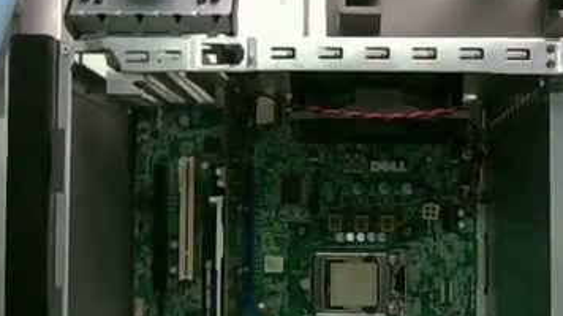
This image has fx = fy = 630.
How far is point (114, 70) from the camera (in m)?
0.306
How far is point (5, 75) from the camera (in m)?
0.461
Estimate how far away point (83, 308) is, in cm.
34.0
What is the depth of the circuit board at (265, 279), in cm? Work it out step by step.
Real size ~ 24.2 cm
Endpoints: (134, 278), (476, 282)
Apparent size = sqrt((476 - 134)**2 + (282 - 278)**2) = 342 px
Depth = focal length * real size / apparent size = 630 * 24.2 / 342 = 44.6 cm
